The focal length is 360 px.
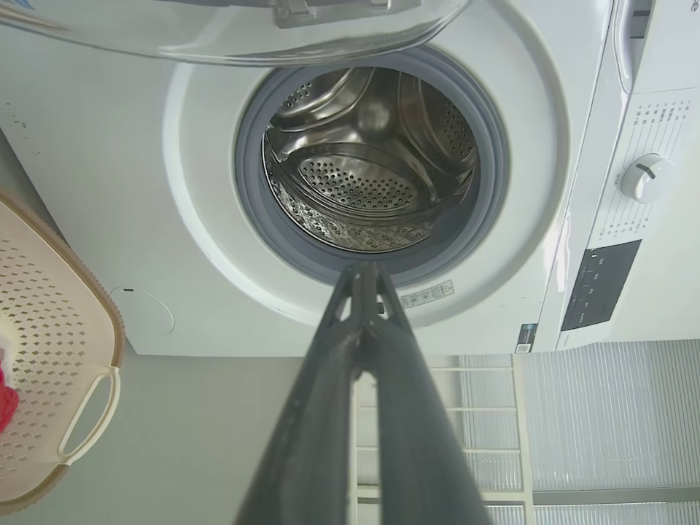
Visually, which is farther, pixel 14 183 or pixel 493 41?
pixel 14 183

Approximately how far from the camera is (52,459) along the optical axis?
0.401 m

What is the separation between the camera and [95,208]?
1.664ft

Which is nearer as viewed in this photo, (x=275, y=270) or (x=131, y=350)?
(x=275, y=270)

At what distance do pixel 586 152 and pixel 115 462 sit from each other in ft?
2.941

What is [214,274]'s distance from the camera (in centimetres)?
54.4

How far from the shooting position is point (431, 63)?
36.9cm

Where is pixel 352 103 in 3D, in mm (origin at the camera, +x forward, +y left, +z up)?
(753, -5, 342)

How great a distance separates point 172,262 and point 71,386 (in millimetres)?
197

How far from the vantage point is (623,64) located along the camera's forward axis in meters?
0.338

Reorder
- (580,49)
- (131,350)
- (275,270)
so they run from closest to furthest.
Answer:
1. (580,49)
2. (275,270)
3. (131,350)

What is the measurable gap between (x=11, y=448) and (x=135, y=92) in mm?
430

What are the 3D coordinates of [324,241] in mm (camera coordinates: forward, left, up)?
(572, 40, 33)

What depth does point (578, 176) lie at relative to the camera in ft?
1.347

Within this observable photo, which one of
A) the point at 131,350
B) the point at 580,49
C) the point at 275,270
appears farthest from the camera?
the point at 131,350

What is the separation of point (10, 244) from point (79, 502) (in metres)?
0.449

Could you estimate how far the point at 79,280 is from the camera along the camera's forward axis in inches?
17.29

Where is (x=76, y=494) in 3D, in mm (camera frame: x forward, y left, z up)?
(576, 435, -370)

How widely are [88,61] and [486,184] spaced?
48.1 cm

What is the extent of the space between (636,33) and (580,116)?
0.089 m

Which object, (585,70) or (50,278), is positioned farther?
(50,278)

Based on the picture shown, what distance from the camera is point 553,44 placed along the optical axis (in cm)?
33.5

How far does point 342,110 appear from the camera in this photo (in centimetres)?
76.6
